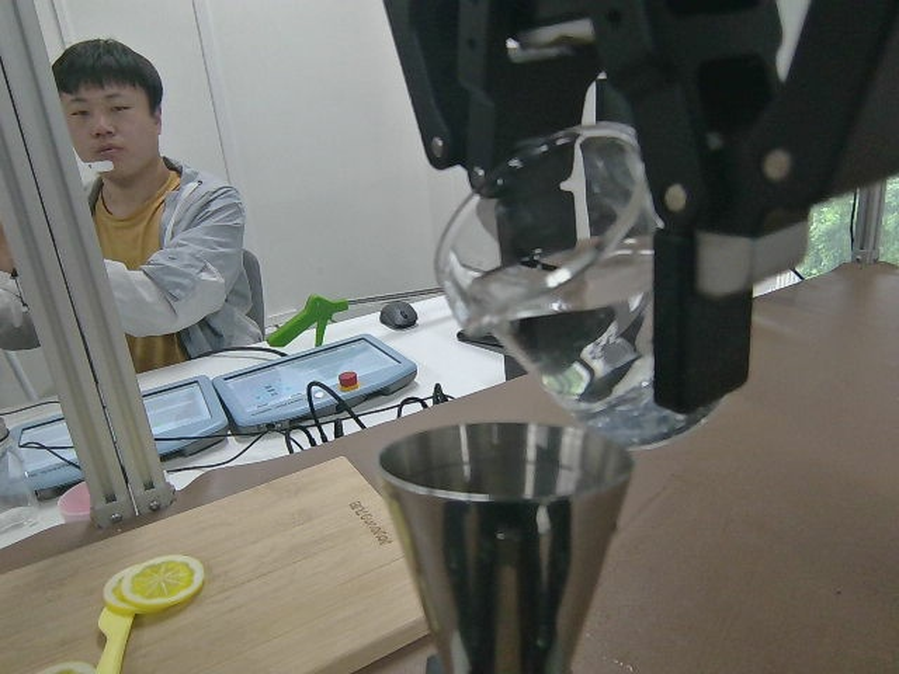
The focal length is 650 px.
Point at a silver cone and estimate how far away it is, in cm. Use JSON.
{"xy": [503, 509], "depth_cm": 9.9}
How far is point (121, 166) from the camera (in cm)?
128.8
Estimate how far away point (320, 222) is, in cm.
267.1
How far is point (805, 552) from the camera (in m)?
0.486
